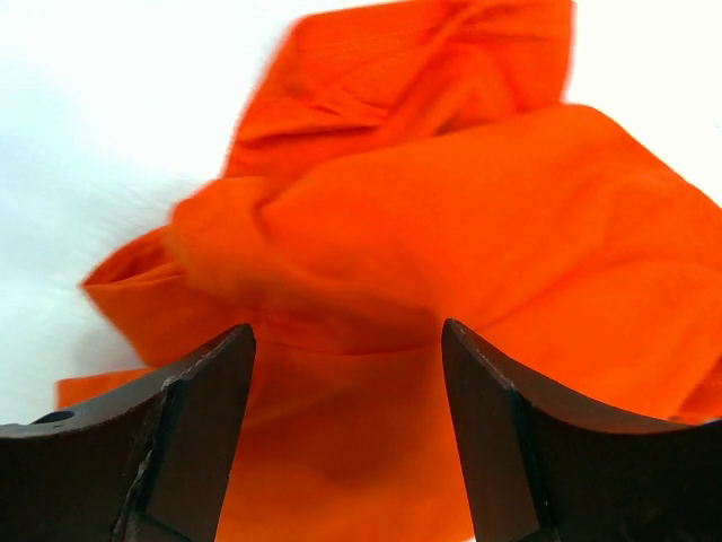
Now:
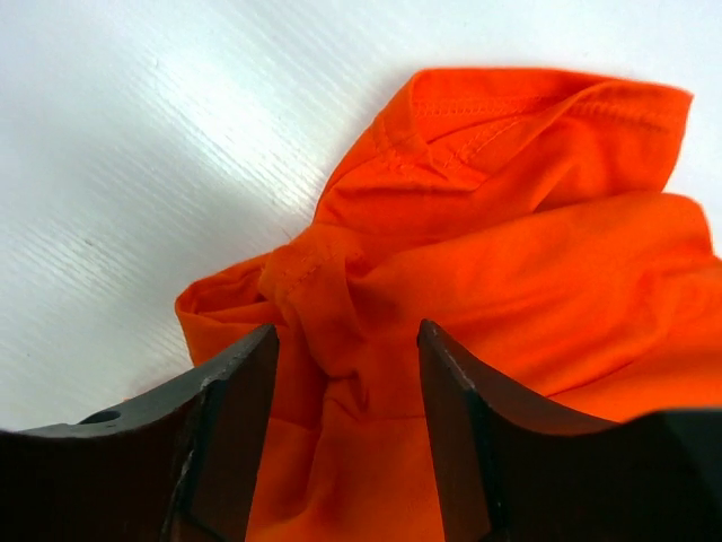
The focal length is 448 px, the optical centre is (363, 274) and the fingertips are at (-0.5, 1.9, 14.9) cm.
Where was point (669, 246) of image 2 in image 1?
[589, 156]
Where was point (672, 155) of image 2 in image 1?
[564, 64]
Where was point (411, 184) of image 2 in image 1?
[310, 127]
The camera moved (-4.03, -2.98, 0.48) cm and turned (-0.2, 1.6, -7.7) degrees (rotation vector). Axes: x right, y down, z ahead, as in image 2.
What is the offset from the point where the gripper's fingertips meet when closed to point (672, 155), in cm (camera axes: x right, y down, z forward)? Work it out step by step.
Match in image 1: (564, 64)
Lens distortion: small
Corrected for the turn = (564, 64) rotated by (0.2, -1.6, 7.7) degrees = (575, 92)
Disparity in x = 575 − 672 = -97 px
Pixels from centre = 575 − 363 = 212 px
Depth = (focal length × move right − pixels from centre × move ahead) ÷ disparity = (448 × (-4.03) − 212 × 0.48) ÷ (-97) = (-1805.44 − 101.76) ÷ (-97) = -1907.2 ÷ (-97) = 19.7 cm
Right of the camera ≈ 13.8 cm
Down from the camera ≈ -5.3 cm
From the fingertips = (right, down, depth) − fingertips = (13.8, -5.3, 19.7) − (-0.5, 1.9, 14.9) = (14.3, -7.2, 4.8) cm
Is that point where the fingertips would close? no
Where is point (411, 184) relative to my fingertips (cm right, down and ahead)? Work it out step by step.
Match in image 1: (310, 127)
Lens distortion: small
Corrected for the turn = (310, 127) rotated by (0.2, -1.6, 7.7) degrees = (318, 118)
Disparity in x = 318 − 411 = -93 px
Pixels from centre = 318 − 363 = -45 px
Depth = (focal length × move right − pixels from centre × move ahead) ÷ disparity = (448 × (-4.03) − (-45) × 0.48) ÷ (-93) = (-1805.44 − (-21.6)) ÷ (-93) = -1783.84 ÷ (-93) = 19.2 cm
Right of the camera = (x − centre x) × depth ÷ focal length = (411 − 363) × 19.2 ÷ 448 = 2.1 cm
Down from the camera = (y − centre y) × depth ÷ focal length = (184 − 274) × 19.2 ÷ 448 = -3.9 cm
From the fingertips = (right, down, depth) − fingertips = (2.1, -3.9, 19.2) − (-0.5, 1.9, 14.9) = (2.6, -5.8, 4.3) cm
Is that point where the fingertips would close? no
